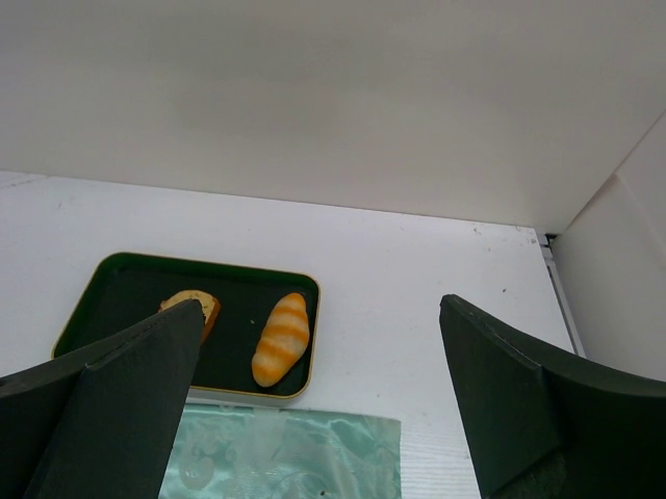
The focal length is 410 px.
right of the claw: the orange bread roll near (285, 335)? -> No
